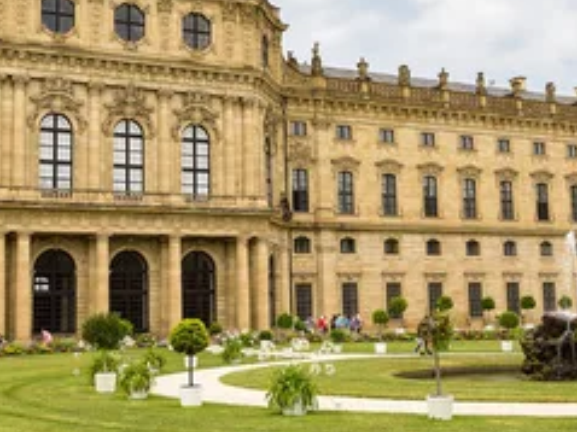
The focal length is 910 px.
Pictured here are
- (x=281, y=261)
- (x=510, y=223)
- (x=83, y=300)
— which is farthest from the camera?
(x=510, y=223)

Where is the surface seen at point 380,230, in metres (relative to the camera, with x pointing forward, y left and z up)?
(59.11, -5.88, -0.89)

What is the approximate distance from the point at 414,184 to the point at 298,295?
1158 cm

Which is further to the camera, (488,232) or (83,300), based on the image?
(488,232)

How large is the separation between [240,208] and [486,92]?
26.1 meters

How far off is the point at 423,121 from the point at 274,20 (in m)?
13.1

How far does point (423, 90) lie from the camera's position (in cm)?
6204

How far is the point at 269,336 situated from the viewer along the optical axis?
1749 inches

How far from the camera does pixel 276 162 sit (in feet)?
181

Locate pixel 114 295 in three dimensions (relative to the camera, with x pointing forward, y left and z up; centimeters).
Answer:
(4670, 891, -404)

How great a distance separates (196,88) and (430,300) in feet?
73.4

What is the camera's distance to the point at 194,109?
48.9m

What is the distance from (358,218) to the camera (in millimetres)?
58530

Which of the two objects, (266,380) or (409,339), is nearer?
(266,380)

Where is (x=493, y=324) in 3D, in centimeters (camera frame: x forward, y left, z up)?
(6096, -1348, -710)

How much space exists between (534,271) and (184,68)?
30.2 meters

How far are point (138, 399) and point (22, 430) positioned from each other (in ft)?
15.4

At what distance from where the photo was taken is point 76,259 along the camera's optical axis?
45557mm

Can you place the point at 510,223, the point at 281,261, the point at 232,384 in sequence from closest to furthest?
the point at 232,384, the point at 281,261, the point at 510,223

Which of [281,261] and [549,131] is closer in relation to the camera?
[281,261]

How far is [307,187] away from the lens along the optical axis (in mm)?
57095

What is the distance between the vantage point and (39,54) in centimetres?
4499

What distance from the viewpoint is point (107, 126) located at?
46.6 meters
